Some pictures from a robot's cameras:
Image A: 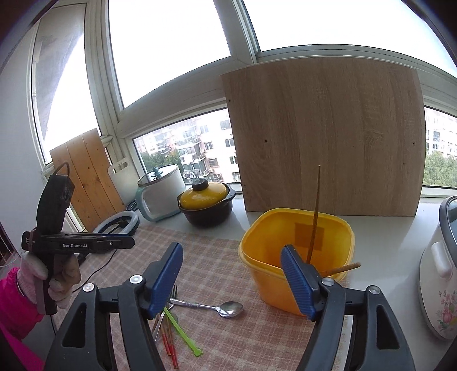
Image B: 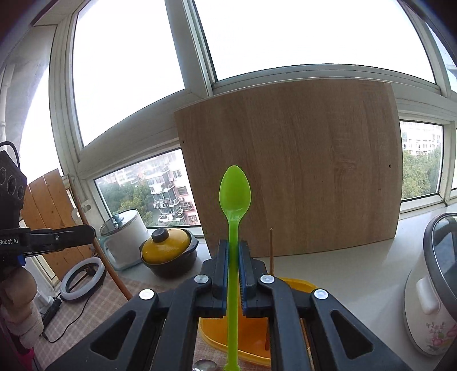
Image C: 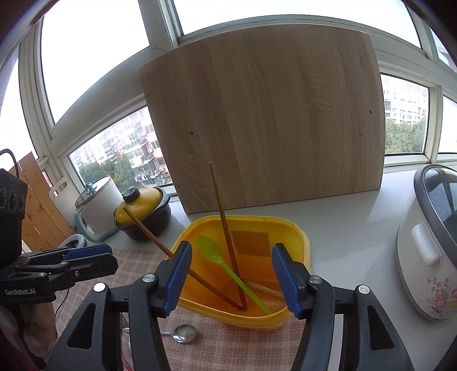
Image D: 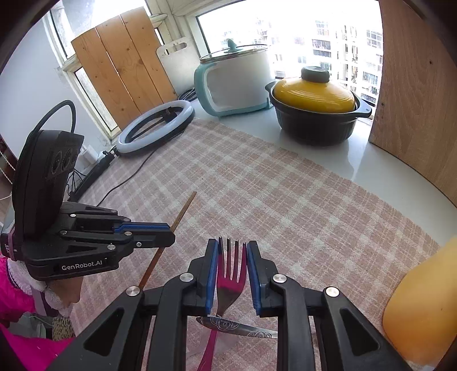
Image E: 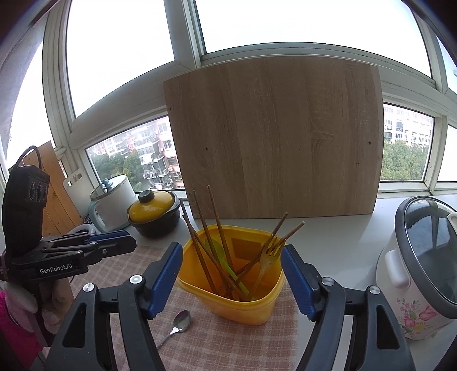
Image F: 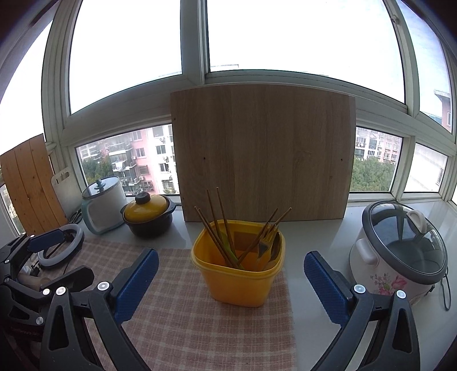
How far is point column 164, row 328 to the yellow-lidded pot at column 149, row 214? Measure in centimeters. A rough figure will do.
31

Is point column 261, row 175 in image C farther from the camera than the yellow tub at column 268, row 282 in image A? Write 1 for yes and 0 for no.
1

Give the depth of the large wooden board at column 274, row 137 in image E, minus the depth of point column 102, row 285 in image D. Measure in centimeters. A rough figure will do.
17

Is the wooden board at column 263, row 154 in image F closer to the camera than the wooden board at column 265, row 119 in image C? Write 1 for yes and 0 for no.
0

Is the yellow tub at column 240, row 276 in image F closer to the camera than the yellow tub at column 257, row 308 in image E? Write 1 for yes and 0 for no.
0

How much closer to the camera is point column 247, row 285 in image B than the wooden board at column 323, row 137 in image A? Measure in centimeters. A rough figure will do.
28

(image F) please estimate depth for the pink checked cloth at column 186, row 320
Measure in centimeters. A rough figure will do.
28

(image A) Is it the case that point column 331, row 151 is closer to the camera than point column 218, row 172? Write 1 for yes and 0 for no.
1

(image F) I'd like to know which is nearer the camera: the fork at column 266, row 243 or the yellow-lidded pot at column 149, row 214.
fork

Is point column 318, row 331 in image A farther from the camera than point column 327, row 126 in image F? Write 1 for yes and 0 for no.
0

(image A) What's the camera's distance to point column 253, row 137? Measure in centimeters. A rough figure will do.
43

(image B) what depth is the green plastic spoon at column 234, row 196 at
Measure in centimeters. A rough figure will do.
14

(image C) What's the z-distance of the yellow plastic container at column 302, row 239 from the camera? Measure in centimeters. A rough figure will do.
16

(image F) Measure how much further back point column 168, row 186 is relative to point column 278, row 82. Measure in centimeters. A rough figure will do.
24

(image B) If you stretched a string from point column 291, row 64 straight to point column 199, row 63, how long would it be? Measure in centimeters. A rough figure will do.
24

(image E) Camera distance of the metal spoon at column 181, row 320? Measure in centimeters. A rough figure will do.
26

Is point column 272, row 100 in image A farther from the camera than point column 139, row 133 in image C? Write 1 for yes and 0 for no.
0

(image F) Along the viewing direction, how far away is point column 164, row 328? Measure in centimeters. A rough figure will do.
26

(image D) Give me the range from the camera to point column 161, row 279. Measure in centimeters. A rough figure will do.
20

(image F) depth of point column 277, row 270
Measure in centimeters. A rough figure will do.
23

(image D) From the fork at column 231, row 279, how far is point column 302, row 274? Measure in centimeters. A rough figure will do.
9

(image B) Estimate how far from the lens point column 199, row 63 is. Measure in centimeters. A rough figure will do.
33

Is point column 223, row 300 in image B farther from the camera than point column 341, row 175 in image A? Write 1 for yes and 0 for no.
0

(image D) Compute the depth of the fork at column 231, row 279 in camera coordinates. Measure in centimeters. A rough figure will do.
13

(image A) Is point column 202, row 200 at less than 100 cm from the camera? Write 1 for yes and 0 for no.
1

